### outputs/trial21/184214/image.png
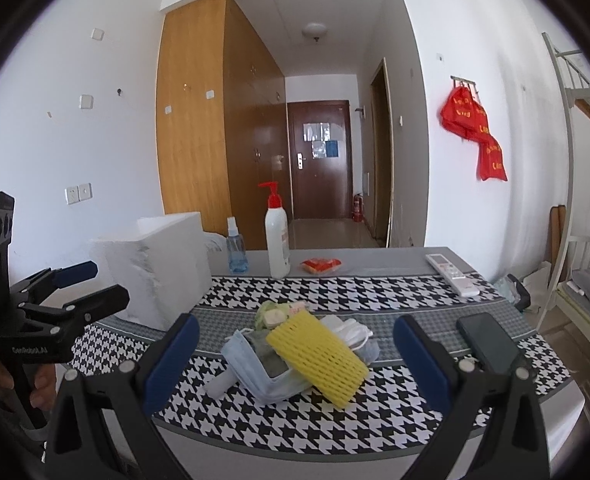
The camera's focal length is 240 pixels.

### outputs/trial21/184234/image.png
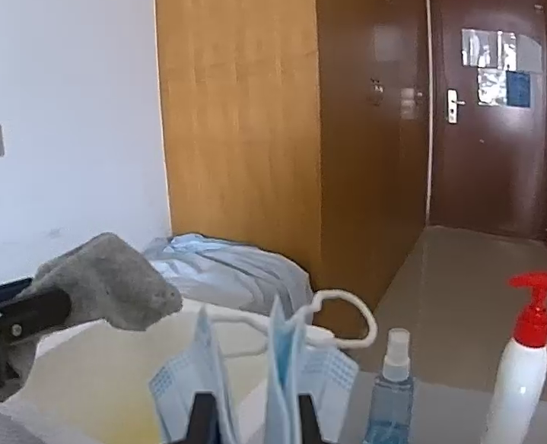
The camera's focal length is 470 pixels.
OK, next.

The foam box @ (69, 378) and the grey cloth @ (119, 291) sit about 0.10 metres from each other.
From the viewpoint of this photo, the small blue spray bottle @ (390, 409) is 0.36 metres away.
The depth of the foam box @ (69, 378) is 0.29 metres.
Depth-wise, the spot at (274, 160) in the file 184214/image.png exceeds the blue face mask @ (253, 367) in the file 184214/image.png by 2.55 metres.
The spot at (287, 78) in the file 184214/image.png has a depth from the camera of 3.29 metres.
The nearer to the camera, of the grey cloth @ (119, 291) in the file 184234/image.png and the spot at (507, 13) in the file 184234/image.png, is the grey cloth @ (119, 291) in the file 184234/image.png.
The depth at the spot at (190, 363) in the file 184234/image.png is 0.14 metres.
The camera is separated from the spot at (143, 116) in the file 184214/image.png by 1.22 metres.
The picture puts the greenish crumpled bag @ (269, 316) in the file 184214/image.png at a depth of 0.31 metres.
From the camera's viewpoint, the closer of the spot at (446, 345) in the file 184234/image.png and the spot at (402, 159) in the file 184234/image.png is the spot at (446, 345) in the file 184234/image.png.
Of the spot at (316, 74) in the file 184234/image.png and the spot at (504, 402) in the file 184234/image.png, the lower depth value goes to the spot at (504, 402) in the file 184234/image.png.
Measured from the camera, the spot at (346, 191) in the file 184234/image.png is 1.64 metres away.
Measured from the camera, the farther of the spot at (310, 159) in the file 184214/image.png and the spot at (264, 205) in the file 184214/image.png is the spot at (310, 159) in the file 184214/image.png.
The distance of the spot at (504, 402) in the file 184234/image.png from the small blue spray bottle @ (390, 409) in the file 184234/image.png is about 0.10 metres.
